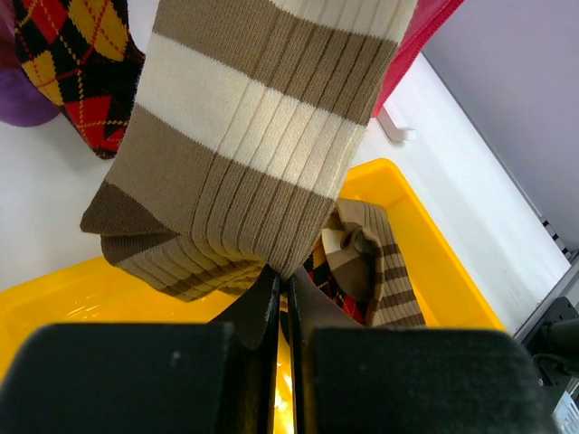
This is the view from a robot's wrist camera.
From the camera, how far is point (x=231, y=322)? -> Close to 7.9 cm.
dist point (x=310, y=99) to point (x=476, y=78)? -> Estimated: 78.8 cm.
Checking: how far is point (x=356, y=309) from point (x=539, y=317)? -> Looks like 32.3 cm.
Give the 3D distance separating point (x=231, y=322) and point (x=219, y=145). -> My estimate is 5.5 cm.
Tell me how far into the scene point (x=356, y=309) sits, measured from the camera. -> Somewhere near 33.4 cm.
